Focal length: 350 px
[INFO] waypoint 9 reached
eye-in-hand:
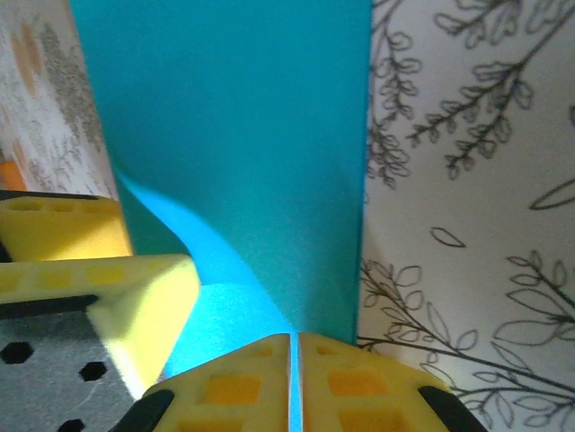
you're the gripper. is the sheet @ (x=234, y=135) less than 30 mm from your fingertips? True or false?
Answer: false
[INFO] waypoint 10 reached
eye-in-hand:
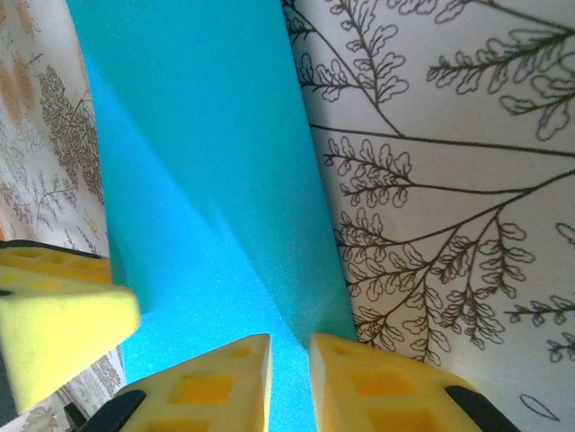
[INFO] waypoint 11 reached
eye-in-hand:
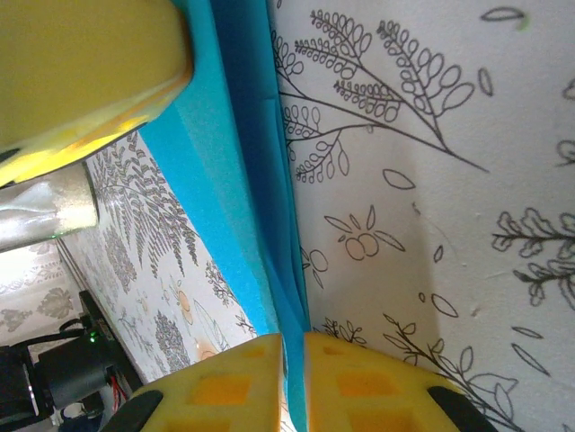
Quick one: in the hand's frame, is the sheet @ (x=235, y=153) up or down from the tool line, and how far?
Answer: up by 50 mm
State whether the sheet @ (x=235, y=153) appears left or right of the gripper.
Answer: left
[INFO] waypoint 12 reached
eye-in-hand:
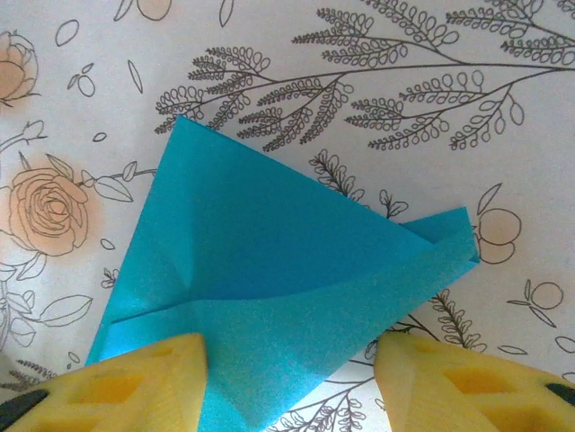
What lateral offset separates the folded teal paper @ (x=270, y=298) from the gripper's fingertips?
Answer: left by 6 mm
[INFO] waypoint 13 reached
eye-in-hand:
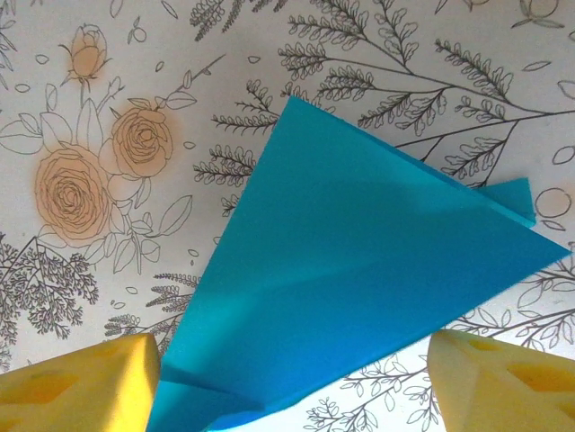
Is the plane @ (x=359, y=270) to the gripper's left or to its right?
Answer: right
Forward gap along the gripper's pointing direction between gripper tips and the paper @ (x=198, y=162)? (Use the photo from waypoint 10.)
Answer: approximately 26 mm
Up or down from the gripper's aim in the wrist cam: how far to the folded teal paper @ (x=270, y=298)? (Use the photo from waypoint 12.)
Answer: up by 15 mm
